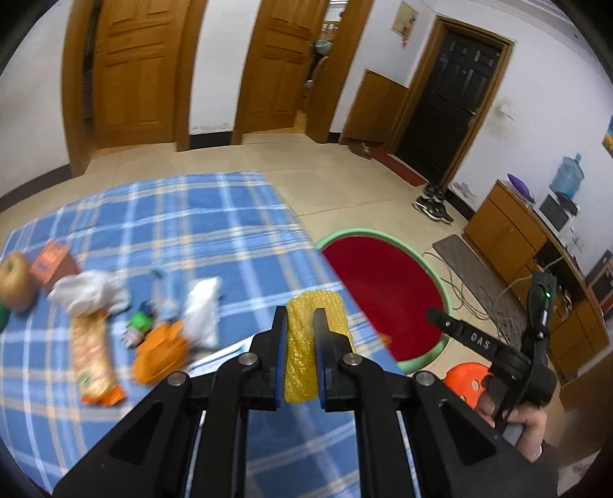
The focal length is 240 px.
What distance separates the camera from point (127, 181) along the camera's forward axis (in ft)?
3.77

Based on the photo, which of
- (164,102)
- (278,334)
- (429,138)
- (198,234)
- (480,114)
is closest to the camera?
(278,334)

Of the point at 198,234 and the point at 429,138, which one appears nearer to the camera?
the point at 198,234

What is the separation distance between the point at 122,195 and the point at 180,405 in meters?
0.36

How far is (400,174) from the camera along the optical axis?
7.218 feet

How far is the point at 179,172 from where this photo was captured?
4.311 ft

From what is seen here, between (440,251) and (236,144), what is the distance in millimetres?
1753

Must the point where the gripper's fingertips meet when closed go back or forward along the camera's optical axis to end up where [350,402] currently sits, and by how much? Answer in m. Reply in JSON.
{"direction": "back", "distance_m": 0.067}

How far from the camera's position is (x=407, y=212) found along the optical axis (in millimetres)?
1647

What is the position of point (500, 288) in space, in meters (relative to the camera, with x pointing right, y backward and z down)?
(1.508, -1.320, 0.269)

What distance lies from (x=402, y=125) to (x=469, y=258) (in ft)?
6.01

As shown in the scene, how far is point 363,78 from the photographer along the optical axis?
1.76m

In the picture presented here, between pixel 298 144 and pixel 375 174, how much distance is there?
0.76 meters

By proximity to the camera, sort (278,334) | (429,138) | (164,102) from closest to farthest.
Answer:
1. (278,334)
2. (164,102)
3. (429,138)

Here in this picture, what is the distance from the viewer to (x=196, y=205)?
309mm

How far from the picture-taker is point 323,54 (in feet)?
7.70

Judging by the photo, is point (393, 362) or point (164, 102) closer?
point (393, 362)

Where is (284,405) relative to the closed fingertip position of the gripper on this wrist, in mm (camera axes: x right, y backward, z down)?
(-17, -41, 96)

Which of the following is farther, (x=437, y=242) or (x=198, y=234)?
(x=437, y=242)

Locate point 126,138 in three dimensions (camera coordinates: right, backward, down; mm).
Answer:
(-1458, -1357, -948)

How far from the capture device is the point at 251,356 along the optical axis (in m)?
0.08

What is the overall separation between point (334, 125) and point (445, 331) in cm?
237.0

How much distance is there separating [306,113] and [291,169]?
1.22 meters

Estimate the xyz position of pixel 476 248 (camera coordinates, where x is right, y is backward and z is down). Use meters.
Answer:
(1.397, -1.532, -0.044)

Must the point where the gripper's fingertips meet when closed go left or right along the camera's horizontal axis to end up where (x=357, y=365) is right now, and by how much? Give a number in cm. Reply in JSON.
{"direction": "right", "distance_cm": 1.9}

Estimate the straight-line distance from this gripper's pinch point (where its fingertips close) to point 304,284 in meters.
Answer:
0.14

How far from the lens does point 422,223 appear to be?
1.60 m
